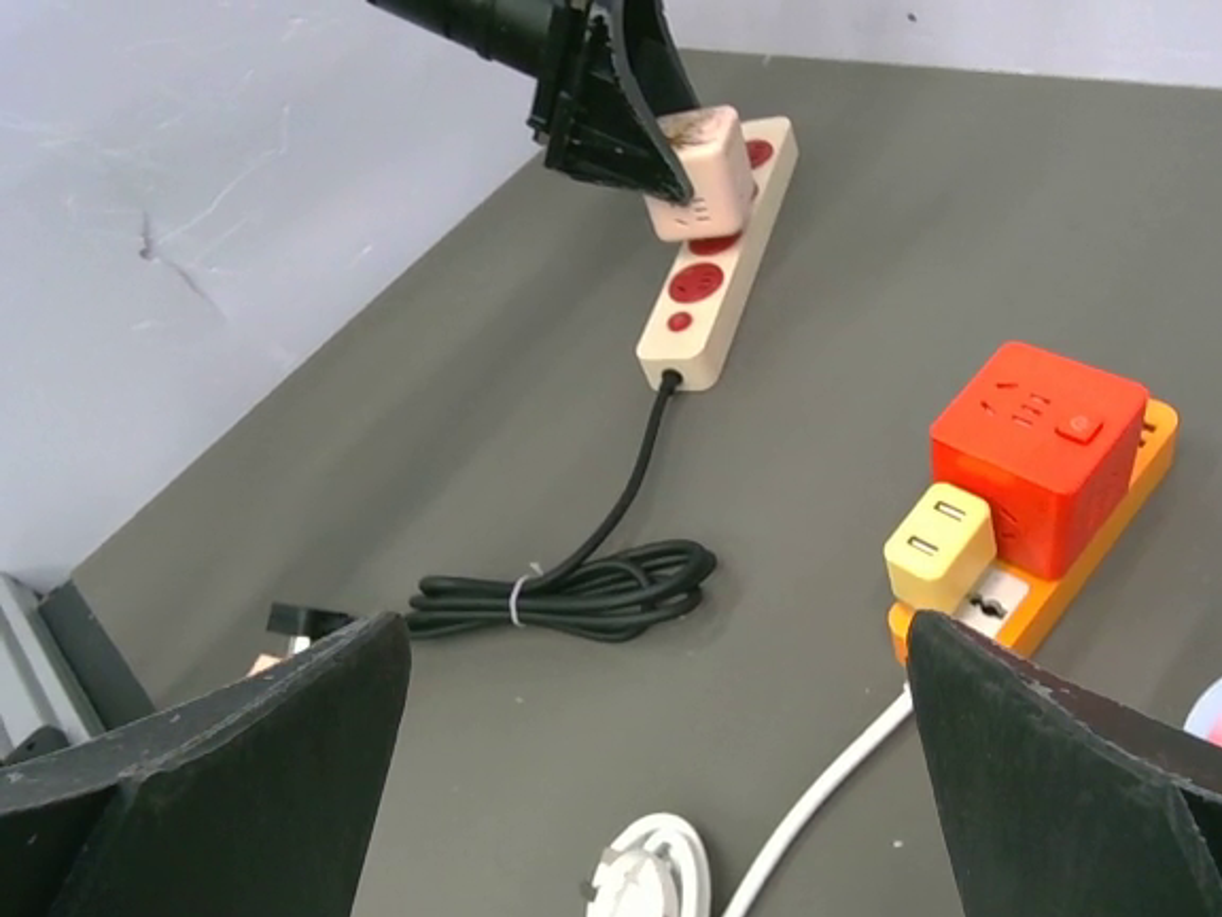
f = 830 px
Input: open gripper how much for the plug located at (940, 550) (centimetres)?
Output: roughly 4.9 centimeters
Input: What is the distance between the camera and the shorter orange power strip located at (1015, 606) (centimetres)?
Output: roughly 33.3 centimeters
